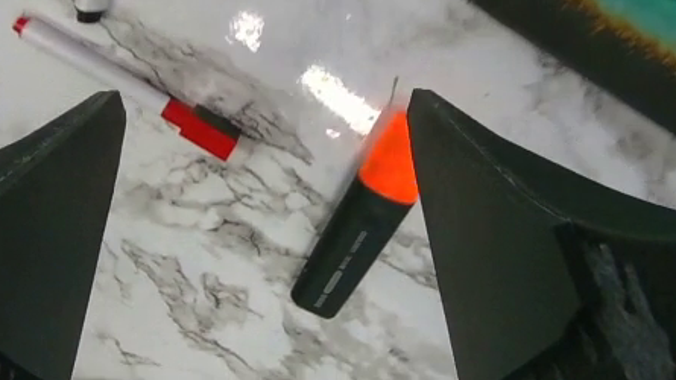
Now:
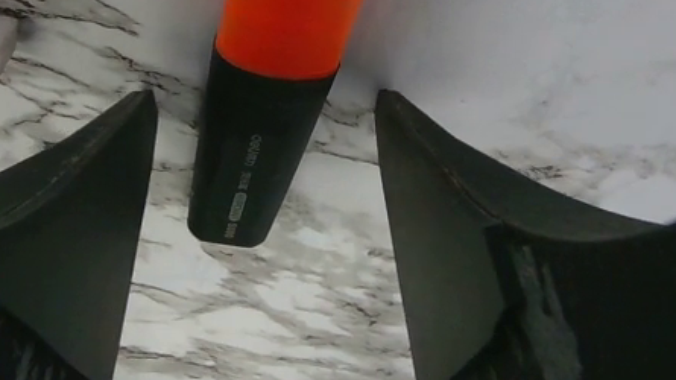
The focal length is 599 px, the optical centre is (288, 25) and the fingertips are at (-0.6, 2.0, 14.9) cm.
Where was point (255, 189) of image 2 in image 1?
[348, 270]
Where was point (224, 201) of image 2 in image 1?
[326, 276]
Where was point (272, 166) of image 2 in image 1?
[361, 257]
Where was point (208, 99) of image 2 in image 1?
[339, 207]
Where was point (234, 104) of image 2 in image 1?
[356, 209]
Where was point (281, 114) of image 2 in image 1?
[381, 221]
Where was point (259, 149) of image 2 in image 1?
[362, 241]
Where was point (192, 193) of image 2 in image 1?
[299, 273]
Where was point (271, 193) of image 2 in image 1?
[352, 278]
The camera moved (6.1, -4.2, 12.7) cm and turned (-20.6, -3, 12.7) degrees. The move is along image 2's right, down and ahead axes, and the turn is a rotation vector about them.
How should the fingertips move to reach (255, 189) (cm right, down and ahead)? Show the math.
Same point in image 1: (348, 270)
Lens distortion: small
Corrected for the turn = (348, 270) rotated by (20.6, 3, -12.7) degrees = (401, 24)
Shift in y = 24 − 189 = -165 px
Pixels from centre = 24 − 25 = -1 px
Depth = (focal length × move down − pixels from centre × move ahead) ÷ shift = (599 × (-4.2) − (-1) × 12.7) ÷ (-165) = (-2515.8 − (-12.7)) ÷ (-165) = -2503.1 ÷ (-165) = 15.2 cm
Right of the camera = (x − centre x) × depth ÷ focal length = (255 − 288) × 15.2 ÷ 599 = -0.8 cm
Down from the camera = (y − centre y) × depth ÷ focal length = (189 − 25) × 15.2 ÷ 599 = 4.2 cm
From the fingertips = (right, down, depth) − fingertips = (-0.8, 4.2, 15.2) − (-0.6, 2.0, 14.9) = (-0.2, 2.2, 0.3) cm
Would closing now pinch that exact spot? maybe
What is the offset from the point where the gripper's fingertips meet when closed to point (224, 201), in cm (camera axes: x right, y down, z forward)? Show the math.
Same point in image 1: (326, 276)
Lens distortion: small
Corrected for the turn = (326, 276) rotated by (20.6, 3, -12.7) degrees = (381, 33)
Shift in y = 33 − 201 = -168 px
Pixels from centre = 33 − 25 = 8 px
Depth = (focal length × move down − pixels from centre × move ahead) ÷ shift = (599 × (-4.2) − 8 × 12.7) ÷ (-168) = (-2515.8 − 101.6) ÷ (-168) = -2617.4 ÷ (-168) = 15.6 cm
Right of the camera = (x − centre x) × depth ÷ focal length = (224 − 288) × 15.6 ÷ 599 = -1.7 cm
Down from the camera = (y − centre y) × depth ÷ focal length = (201 − 25) × 15.6 ÷ 599 = 4.6 cm
From the fingertips = (right, down, depth) − fingertips = (-1.7, 4.6, 15.6) − (-0.6, 2.0, 14.9) = (-1.1, 2.6, 0.7) cm
Would closing now pinch that exact spot? no
